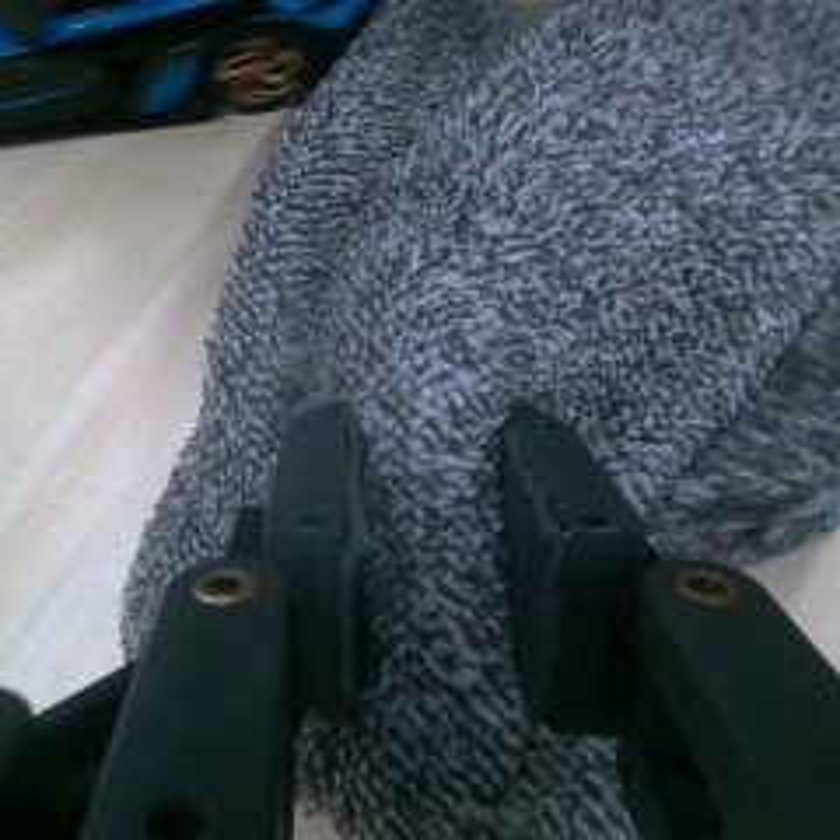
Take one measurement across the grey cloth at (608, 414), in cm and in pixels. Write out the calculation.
Actual size ≈ 9.6 cm
Edge pixels: (247, 227), (831, 530)
Size in the image = √((831 - 247)² + (530 - 227)²) = 658 px
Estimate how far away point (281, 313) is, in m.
0.11
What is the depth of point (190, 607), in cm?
6.6
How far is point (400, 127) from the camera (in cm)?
13.2
